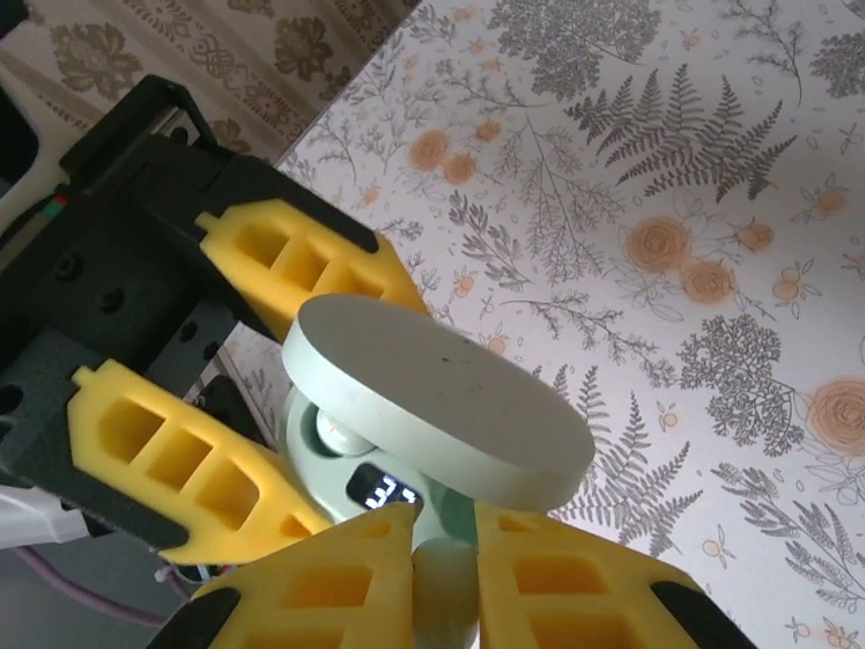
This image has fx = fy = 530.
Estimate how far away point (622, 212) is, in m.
0.37
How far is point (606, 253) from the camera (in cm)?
36.9
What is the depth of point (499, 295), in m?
0.40
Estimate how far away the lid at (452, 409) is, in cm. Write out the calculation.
Physical size ~ 5.5 cm
Edge pixels: (294, 322), (580, 481)
Size in the image = sqrt((580 - 294)**2 + (481 - 322)**2) = 327 px
Distance from the camera = focal length * physical size / size in the image = 530 * 5.5 / 327 = 8.9 cm
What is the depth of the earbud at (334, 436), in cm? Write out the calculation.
Physical size ~ 1.1 cm
Edge pixels: (316, 424), (363, 454)
Size in the image = sqrt((363 - 316)**2 + (454 - 424)**2) = 56 px
Distance from the camera = focal length * physical size / size in the image = 530 * 1.1 / 56 = 10.4 cm
